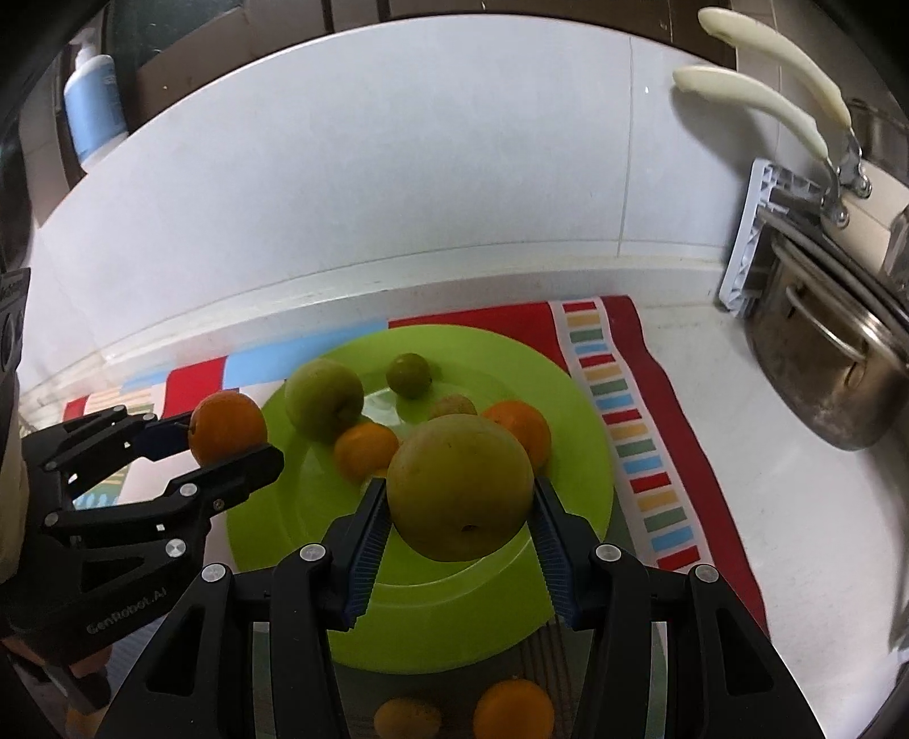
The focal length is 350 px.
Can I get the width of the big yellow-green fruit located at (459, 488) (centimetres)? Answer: ~4.5 cm
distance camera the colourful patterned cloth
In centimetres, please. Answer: ~16.1 cm
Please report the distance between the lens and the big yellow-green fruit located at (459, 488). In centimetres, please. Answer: ~9.5 cm
